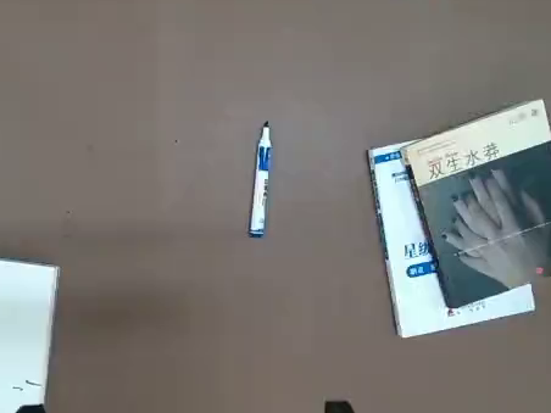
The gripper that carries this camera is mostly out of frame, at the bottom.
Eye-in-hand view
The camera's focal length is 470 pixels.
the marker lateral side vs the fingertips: Right
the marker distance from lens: 55.9 centimetres
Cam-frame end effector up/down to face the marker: Up
